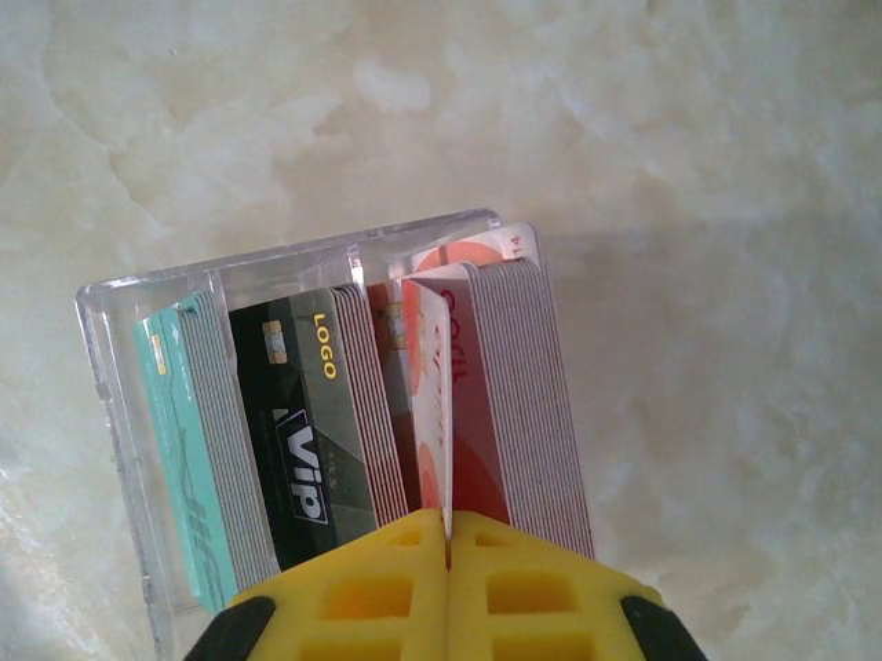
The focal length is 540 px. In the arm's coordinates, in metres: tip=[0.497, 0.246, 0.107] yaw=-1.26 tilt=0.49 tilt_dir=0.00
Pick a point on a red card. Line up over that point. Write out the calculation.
Red card: pixel (480, 413)
Going straight down, the gripper lands at: (423, 495)
Error right in the image ≈ 0.009 m
Error up in the image ≈ 0.019 m
Image right, in the arm's axes = (cos(yaw), sin(yaw)) = (cos(-1.26), sin(-1.26)) = (0.306, -0.952)
Image up, in the arm's axes = (-sin(yaw), cos(yaw)) = (0.952, 0.306)
Move = error right · image right + error up · image up = 0.009 · (0.306, -0.952) + 0.019 · (0.952, 0.306) = (0.021, -0.003) m
Target = tip + move = (0.497, 0.246) + (0.021, -0.003) = (0.518, 0.243) m
Distance to move = √(0.021² + (-0.003)²) = 0.021 m
Lined up to begin with (within 0.02 m)? 0.021 ≥ 0.02, so no
